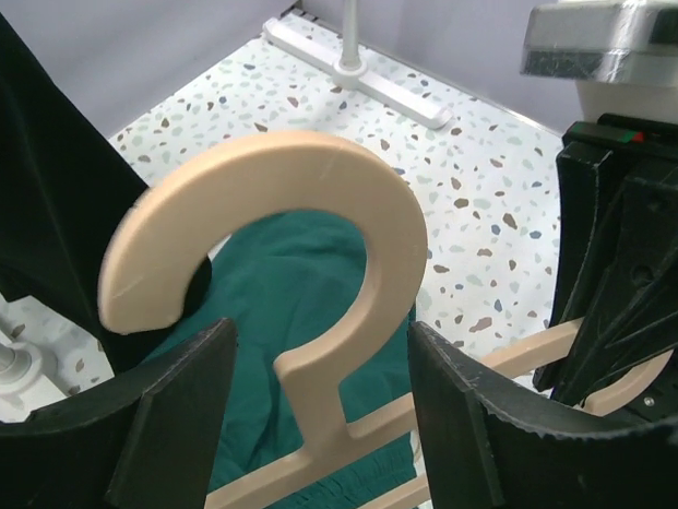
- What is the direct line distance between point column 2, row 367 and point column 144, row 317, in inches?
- Approx. 17.3 in
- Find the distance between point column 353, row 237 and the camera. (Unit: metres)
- Approx. 0.464 m
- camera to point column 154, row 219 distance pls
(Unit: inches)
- Approx. 3.0 in
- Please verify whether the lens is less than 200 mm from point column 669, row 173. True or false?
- True
